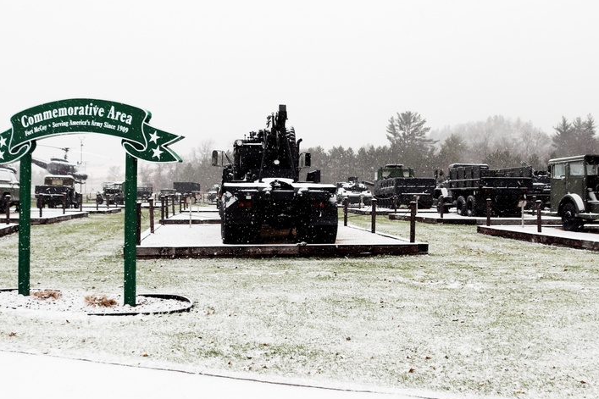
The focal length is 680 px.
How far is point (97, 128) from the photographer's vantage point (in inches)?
315

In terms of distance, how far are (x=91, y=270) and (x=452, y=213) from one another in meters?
24.8

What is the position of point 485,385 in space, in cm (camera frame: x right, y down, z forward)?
(130, 130, 471)

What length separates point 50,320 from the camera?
22.7 ft

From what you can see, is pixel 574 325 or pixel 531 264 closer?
pixel 574 325

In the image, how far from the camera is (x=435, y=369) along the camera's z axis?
5115 millimetres

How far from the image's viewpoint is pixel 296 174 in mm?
17287

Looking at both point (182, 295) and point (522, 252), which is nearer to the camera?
point (182, 295)

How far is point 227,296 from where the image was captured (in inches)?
336

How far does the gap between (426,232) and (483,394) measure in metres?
16.9

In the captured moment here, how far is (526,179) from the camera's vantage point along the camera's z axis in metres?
28.0

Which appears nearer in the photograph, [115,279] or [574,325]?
[574,325]

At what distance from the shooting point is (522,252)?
14932 millimetres

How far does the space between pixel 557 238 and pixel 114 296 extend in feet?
38.2

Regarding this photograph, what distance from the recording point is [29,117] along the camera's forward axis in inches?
336

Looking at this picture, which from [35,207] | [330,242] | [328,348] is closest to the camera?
[328,348]

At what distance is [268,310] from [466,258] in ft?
22.9

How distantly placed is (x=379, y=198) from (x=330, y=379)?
3562cm

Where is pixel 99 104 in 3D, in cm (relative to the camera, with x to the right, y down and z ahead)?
(-234, -111, 799)

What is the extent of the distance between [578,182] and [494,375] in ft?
49.9

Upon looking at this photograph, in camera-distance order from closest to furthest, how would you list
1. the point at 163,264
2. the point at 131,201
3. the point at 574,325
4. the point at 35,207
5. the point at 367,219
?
the point at 574,325 < the point at 131,201 < the point at 163,264 < the point at 367,219 < the point at 35,207

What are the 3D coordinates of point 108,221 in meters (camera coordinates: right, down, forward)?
(-7.77, 0.89, 27.98)

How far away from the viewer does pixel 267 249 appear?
13.6 meters
